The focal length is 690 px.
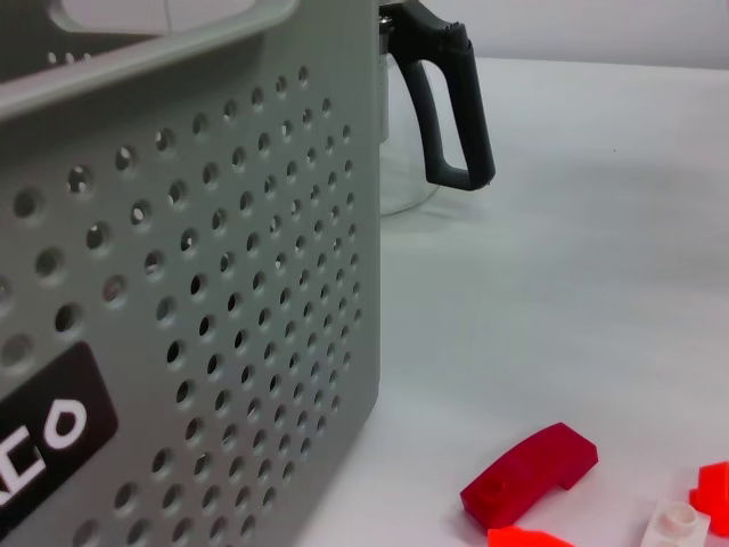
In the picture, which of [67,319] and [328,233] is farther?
[328,233]

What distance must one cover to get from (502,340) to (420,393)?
5.2cm

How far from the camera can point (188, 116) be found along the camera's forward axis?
132mm

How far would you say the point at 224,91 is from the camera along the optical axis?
0.461 ft

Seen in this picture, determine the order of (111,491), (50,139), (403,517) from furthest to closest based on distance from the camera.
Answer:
1. (403,517)
2. (111,491)
3. (50,139)

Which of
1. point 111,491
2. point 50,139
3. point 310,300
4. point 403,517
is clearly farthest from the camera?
point 403,517

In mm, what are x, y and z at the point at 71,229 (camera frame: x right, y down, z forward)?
(-46, -8, 113)

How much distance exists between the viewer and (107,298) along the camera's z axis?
0.122 m

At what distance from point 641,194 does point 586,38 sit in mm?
355

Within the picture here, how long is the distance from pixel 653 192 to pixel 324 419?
0.314m

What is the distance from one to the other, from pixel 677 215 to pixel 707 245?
0.038m

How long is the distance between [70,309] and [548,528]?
16.9 cm

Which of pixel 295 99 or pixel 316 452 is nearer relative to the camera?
pixel 295 99

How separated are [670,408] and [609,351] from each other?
0.039m

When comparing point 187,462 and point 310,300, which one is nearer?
point 187,462

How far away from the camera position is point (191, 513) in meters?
0.156

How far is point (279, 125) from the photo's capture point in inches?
6.37

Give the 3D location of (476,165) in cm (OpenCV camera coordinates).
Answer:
(6.8, -6.4, 39.6)

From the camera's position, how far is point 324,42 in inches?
6.80

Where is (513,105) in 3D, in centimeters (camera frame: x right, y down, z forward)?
(13.8, -15.3, 61.5)

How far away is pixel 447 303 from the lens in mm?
341

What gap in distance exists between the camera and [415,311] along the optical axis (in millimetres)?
337

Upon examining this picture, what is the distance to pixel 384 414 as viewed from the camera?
274mm
